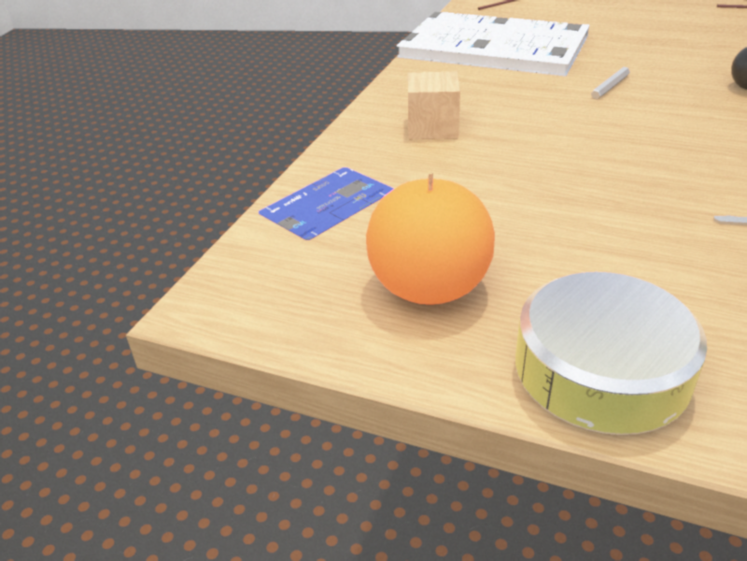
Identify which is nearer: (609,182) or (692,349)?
(692,349)

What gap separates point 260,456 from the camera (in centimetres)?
148.1

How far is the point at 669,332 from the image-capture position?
0.32 metres

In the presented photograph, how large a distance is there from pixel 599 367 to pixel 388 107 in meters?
0.38

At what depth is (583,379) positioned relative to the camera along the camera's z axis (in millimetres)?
299

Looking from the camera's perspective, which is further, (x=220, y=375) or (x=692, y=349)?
(x=220, y=375)

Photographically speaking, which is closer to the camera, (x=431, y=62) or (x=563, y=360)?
(x=563, y=360)

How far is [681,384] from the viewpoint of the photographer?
297 millimetres

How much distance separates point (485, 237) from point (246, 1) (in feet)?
12.16

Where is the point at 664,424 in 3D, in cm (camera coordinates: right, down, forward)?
(13.2, 6.6, 31.1)

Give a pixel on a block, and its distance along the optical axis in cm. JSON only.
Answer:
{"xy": [433, 105], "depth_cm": 54.0}

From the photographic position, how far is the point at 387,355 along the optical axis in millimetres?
362

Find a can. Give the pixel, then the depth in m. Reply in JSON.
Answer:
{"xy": [609, 352], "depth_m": 0.307}

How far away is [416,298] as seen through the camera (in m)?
0.37

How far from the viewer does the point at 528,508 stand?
1.35 meters

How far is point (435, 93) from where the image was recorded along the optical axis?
53.5 centimetres

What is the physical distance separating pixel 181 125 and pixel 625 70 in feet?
8.09

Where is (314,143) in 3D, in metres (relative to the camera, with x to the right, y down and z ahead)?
(-0.049, -0.112, 0.561)

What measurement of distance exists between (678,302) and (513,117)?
29.5 centimetres
